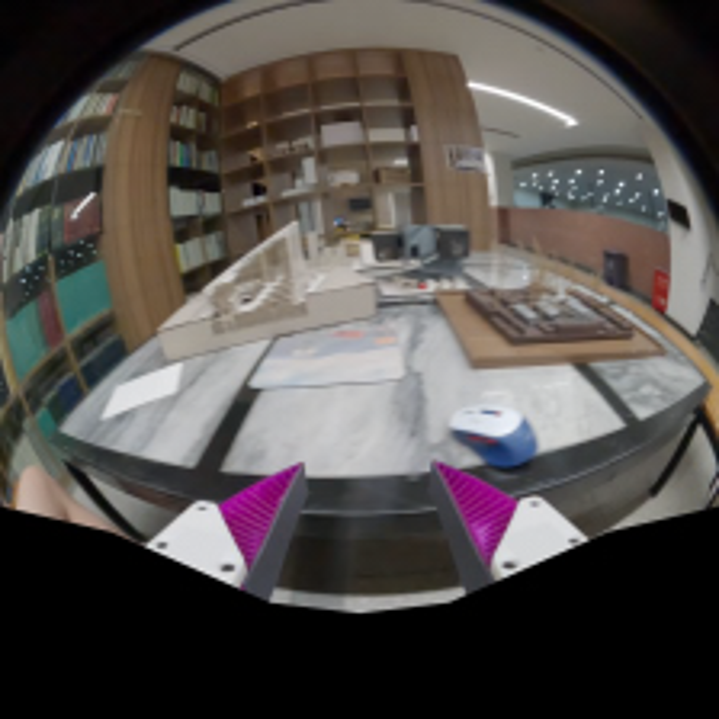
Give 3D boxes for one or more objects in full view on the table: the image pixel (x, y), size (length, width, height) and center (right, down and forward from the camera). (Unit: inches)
blue and white computer mouse: [505, 438], [3.9, 2.0, 1.5], [5.8, 3.3, 10.8] in

